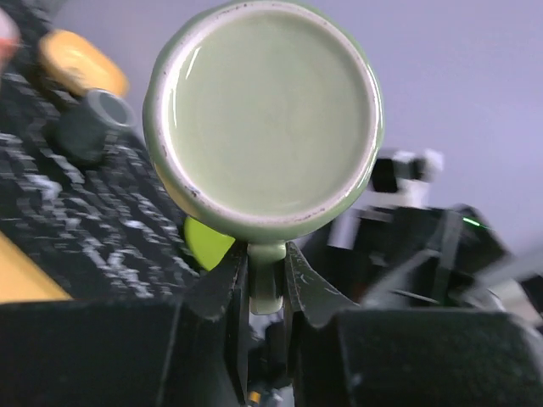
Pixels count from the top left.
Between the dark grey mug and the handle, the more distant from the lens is the dark grey mug.
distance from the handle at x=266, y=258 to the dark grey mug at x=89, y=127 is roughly 485 mm
